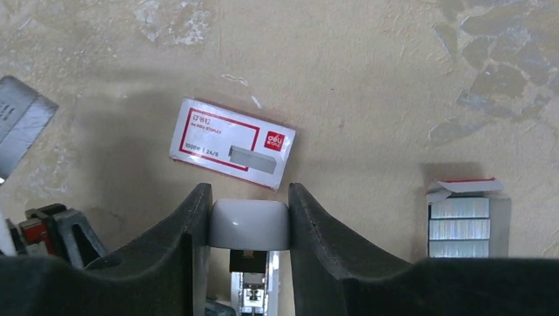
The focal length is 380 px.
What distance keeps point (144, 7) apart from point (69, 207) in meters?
0.139

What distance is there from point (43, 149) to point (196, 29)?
128mm

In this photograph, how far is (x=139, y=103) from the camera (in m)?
0.233

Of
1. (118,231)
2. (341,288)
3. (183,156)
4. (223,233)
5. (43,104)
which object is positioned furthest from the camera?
(118,231)

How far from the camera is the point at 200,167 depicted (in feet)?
0.778

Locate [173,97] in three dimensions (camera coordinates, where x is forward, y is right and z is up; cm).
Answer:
(23.2, -6.7, 3.8)

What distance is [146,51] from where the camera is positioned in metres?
0.230

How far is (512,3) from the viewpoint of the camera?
222mm

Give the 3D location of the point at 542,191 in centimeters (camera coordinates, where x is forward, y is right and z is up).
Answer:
(23.4, 15.6, -2.0)

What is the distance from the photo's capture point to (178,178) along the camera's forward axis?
0.782 ft

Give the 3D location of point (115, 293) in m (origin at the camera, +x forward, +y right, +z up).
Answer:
(0.046, -0.020, -0.017)

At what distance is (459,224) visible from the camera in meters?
0.230

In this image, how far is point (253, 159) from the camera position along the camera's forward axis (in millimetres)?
220

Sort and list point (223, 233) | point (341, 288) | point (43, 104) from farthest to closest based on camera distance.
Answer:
point (43, 104) > point (223, 233) > point (341, 288)

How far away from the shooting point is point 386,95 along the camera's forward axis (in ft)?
0.752

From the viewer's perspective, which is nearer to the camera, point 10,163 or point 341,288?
point 341,288

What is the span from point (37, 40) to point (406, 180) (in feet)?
0.815

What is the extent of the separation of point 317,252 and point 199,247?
4.0 cm

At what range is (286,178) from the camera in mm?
237

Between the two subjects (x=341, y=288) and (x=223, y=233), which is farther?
(x=223, y=233)

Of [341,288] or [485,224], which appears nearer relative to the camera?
[341,288]

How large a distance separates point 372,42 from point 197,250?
17.3 cm

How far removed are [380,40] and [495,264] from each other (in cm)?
20.9
